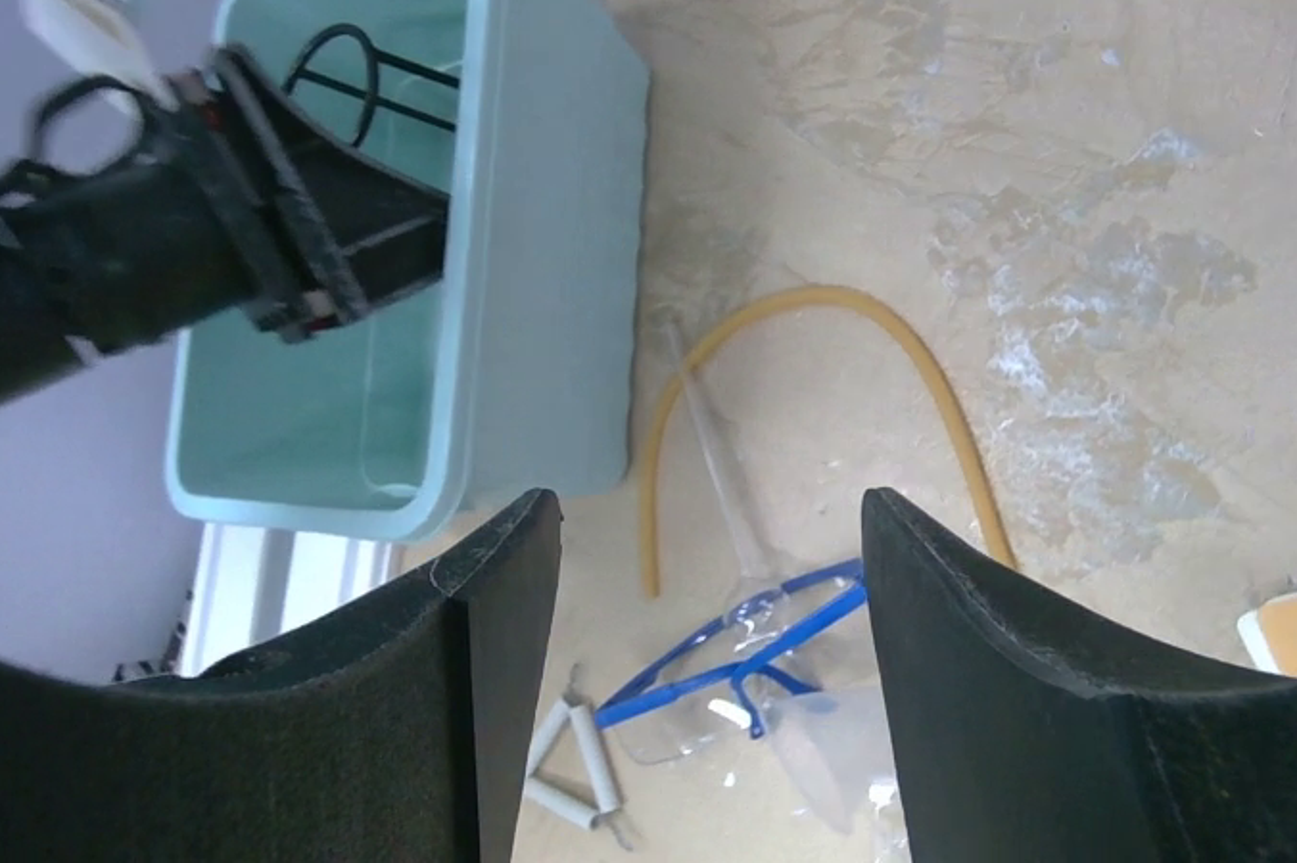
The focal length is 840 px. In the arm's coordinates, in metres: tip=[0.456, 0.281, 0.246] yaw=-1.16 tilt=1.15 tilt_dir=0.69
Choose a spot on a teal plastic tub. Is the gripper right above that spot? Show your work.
Teal plastic tub: pixel (449, 403)
Spot straight below the gripper: (1006, 537)
Offset right in the image ~ -0.167 m
Offset up in the image ~ 0.048 m
Image right, in the arm's axes = (cos(yaw), sin(yaw)) = (cos(-1.16), sin(-1.16)) = (0.399, -0.917)
Image up, in the arm's axes = (-sin(yaw), cos(yaw)) = (0.917, 0.399)
Move = offset right * image right + offset up * image up = -0.167 * (0.399, -0.917) + 0.048 * (0.917, 0.399) = (-0.023, 0.172) m
New position = tip + move = (0.456, 0.281) + (-0.023, 0.172) = (0.433, 0.453) m
Length of the move = sqrt((-0.023)**2 + 0.172**2) = 0.174 m
Lined up (within 0.02 m)? 0.174 >= 0.02, so no
